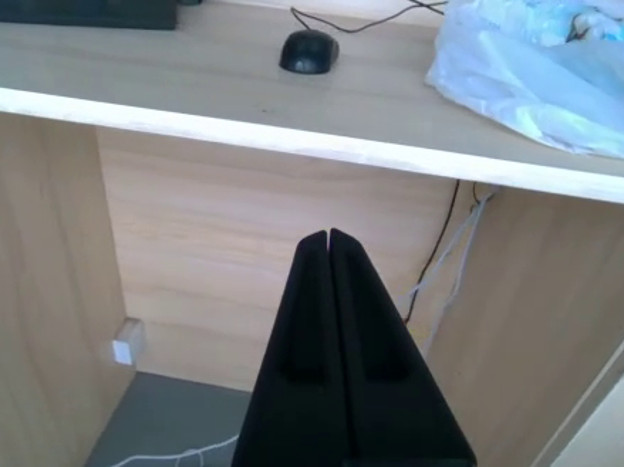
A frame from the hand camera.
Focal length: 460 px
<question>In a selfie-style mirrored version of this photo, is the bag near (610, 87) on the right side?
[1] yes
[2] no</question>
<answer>2</answer>
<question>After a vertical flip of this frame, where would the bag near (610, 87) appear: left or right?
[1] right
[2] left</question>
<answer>1</answer>
